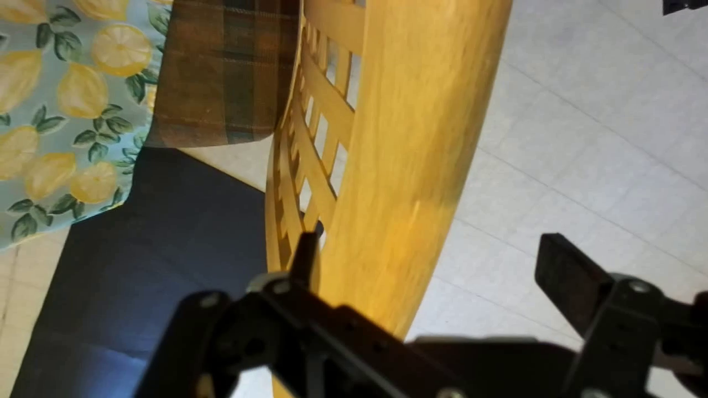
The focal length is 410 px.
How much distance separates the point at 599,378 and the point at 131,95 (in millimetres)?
707

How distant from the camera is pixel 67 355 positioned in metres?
1.533

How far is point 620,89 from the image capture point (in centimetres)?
112.5

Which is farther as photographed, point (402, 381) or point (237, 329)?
point (237, 329)

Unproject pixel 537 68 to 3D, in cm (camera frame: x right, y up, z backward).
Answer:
(49.5, 35.6, -109.9)

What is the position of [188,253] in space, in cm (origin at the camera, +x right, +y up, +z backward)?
(-55.2, -17.8, -134.1)

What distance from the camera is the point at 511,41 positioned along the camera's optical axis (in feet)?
3.500

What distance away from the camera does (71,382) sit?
5.242 ft

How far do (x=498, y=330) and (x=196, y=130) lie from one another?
1.307 metres

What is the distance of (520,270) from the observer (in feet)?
4.588

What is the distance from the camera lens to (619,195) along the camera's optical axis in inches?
50.12

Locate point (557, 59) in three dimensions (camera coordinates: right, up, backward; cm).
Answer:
(54.3, 37.7, -108.9)

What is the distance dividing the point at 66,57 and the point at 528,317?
1530mm

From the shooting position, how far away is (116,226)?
1299mm

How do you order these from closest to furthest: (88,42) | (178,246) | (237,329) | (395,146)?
1. (237,329)
2. (395,146)
3. (88,42)
4. (178,246)

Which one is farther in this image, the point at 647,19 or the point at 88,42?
the point at 647,19

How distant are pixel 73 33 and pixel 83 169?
0.220 m

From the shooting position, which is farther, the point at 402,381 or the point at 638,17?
the point at 638,17

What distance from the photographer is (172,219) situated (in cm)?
128.8

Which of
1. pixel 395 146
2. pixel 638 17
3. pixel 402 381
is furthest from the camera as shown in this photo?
pixel 638 17

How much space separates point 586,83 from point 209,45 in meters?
0.997

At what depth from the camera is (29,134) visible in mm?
552

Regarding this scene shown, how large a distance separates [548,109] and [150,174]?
1183mm
